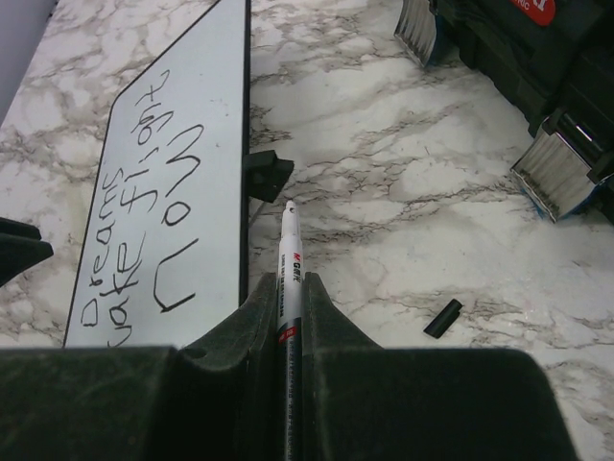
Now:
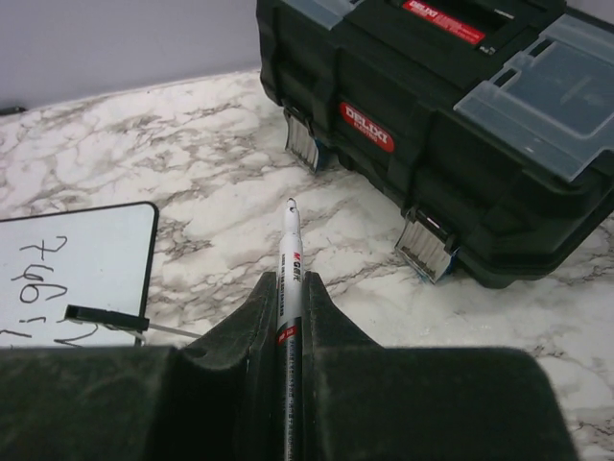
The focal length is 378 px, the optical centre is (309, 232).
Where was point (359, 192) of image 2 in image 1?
[477, 97]
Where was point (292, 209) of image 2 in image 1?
moved
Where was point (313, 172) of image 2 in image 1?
[423, 66]
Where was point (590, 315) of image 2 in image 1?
out of view
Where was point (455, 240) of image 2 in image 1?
[610, 162]
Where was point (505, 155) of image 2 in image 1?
out of view
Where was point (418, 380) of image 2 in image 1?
on the gripper
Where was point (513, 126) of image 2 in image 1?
out of view
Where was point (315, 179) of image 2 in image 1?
[423, 75]
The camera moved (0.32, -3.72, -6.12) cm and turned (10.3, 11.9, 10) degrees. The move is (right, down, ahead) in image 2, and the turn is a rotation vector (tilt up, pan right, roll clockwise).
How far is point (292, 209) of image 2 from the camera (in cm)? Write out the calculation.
Match in image 1: it moved, so can't triangulate
Depth: about 18.2 cm
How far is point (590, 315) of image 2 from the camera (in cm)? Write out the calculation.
Match in image 1: out of view, so can't triangulate
Depth: about 40.7 cm
